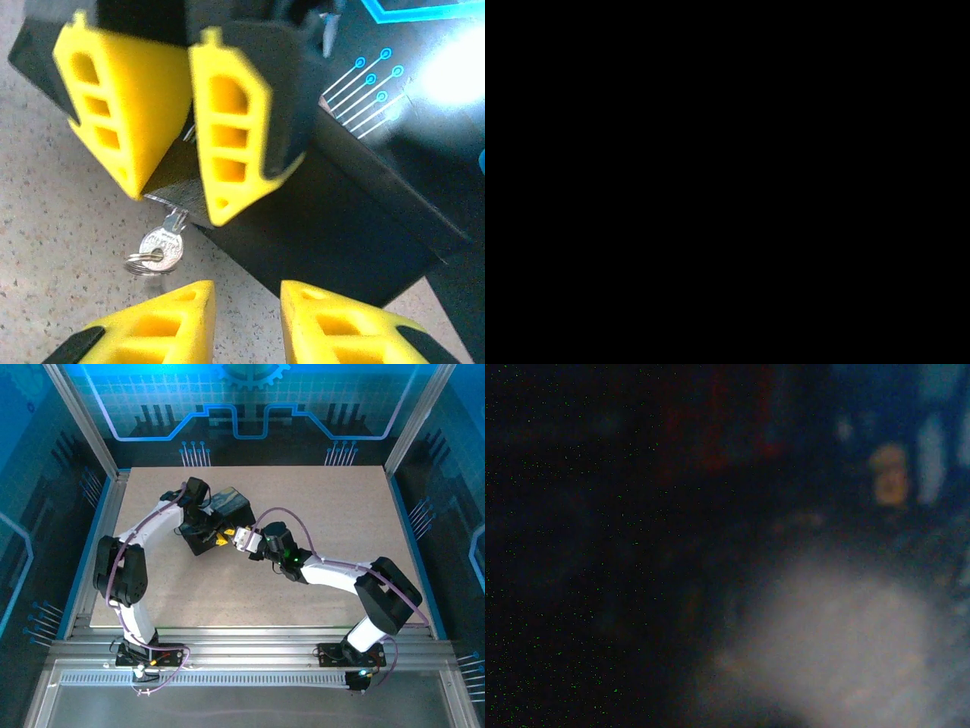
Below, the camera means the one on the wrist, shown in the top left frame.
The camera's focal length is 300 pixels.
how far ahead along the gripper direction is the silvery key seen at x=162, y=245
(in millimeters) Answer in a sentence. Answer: The axial distance from the jaws to the silvery key seen at x=162, y=245 is 21 mm.
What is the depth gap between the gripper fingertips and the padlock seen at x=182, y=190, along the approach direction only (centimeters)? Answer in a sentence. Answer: Along where the gripper points, the separation between its tips and the padlock seen at x=182, y=190 is 3 cm.
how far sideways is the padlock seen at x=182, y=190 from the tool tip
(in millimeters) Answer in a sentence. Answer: Compared with the fingertips, the padlock seen at x=182, y=190 sits off to the side by 24 mm left.
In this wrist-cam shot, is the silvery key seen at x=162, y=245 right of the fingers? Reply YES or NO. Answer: NO
